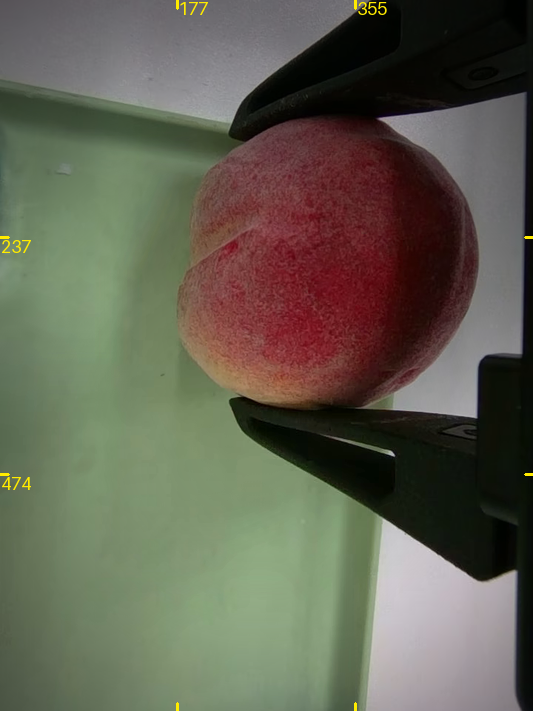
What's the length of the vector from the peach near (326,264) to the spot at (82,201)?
approx. 84 mm
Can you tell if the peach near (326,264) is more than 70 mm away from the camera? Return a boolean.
true
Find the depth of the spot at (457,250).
approx. 93 mm
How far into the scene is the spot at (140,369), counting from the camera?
approx. 146 mm
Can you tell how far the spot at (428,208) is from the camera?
approx. 90 mm
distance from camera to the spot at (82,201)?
approx. 137 mm
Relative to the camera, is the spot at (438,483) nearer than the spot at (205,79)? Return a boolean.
true
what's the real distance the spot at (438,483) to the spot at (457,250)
approx. 45 mm
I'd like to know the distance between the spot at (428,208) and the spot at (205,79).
approx. 92 mm
